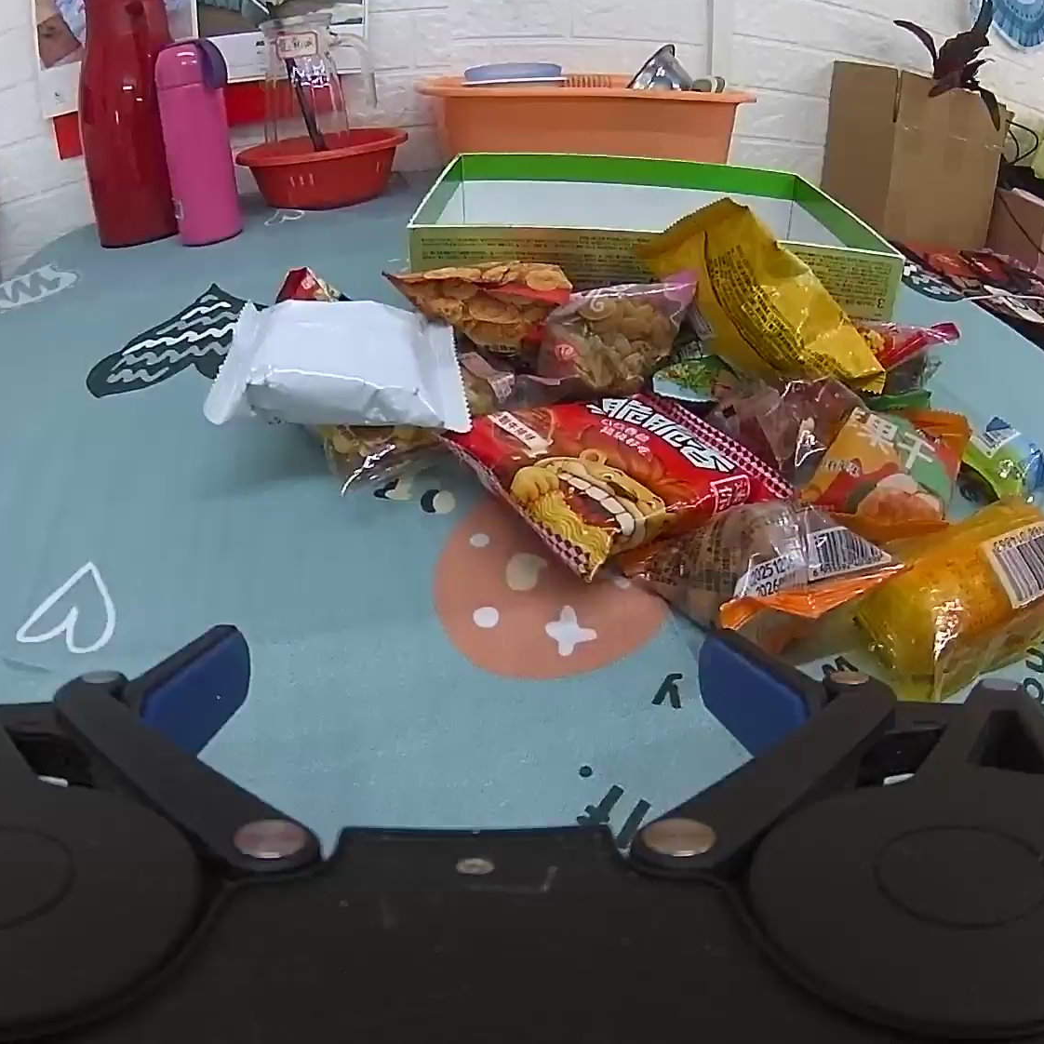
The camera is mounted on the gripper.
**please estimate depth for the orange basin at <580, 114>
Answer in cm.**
54.1

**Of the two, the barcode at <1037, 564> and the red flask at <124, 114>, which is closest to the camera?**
barcode

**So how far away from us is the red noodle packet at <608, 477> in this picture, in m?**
0.234

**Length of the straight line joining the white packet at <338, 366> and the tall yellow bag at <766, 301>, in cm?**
17.0

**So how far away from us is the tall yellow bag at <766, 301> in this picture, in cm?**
25.5

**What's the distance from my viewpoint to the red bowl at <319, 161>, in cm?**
60.2

